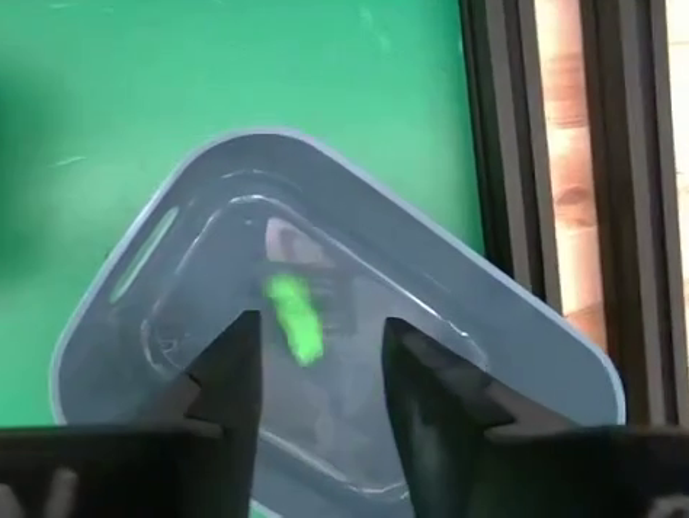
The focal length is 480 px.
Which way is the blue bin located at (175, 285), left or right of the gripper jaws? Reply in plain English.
Aligning the TCP with the blue bin located at (175, 285) requires a shift to the left.
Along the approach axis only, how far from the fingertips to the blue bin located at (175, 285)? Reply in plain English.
The approach-axis offset between the TCP and the blue bin located at (175, 285) is 57 mm.
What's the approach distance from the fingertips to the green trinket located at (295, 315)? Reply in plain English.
For the fingertips to be even with the green trinket located at (295, 315), the arm must advance 69 mm.
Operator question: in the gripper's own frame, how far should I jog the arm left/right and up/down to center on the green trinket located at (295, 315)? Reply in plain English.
To center the green trinket located at (295, 315) on the tool axis, the gripper moves 5 mm left and 30 mm down.
